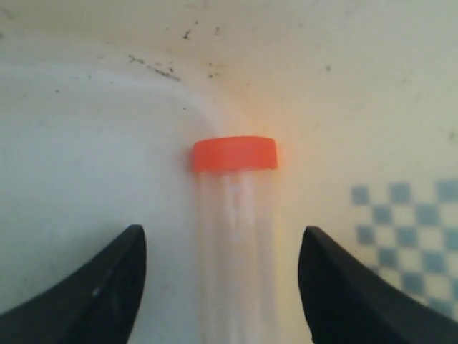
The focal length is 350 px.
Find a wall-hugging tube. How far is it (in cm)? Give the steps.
Position in the image: (239, 220)
Opposite edges: (200, 240), (271, 240)
Size in the image = 271 - 200 = 71 px
Real size ≈ 2.9 cm
Depth = focal length × real size / size in the image = 350 × 2.9 / 71 = 14.3 cm
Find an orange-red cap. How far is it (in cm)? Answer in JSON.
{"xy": [223, 154], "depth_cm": 12.6}
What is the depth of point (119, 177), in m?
0.126
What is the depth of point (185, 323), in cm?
12.9
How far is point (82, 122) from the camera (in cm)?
12.3
